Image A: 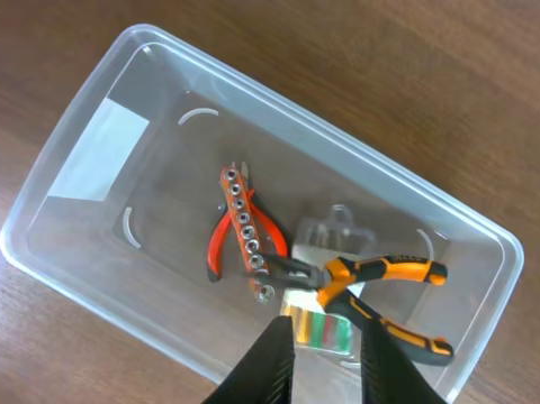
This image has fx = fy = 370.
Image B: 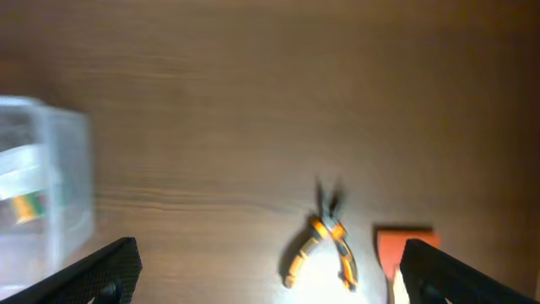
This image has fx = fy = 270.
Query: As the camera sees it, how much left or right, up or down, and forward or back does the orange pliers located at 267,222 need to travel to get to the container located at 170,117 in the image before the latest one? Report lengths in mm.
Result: 92 to the left, 99 up and 4 forward
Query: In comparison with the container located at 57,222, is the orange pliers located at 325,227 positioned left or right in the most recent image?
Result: right
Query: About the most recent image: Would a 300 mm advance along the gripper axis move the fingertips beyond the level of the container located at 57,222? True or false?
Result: true
